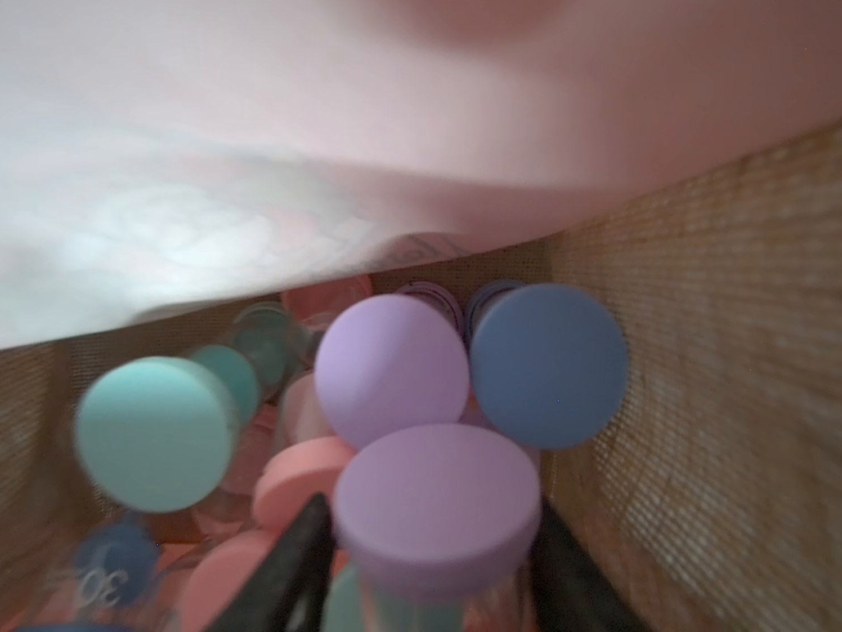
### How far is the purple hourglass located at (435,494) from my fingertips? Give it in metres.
around 0.019 m

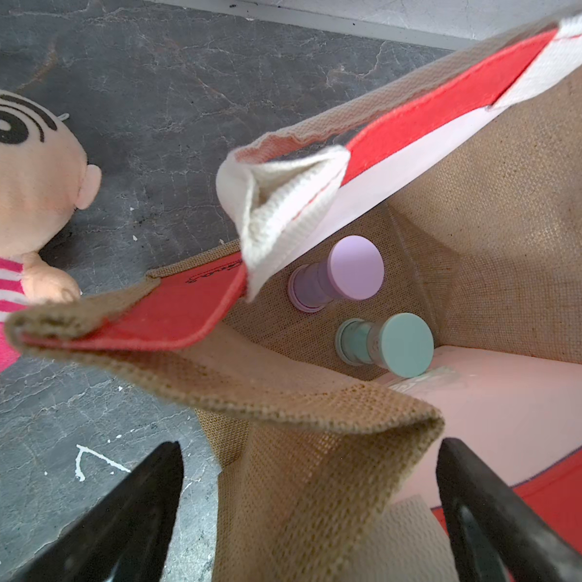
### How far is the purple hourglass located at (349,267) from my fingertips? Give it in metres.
around 0.141 m

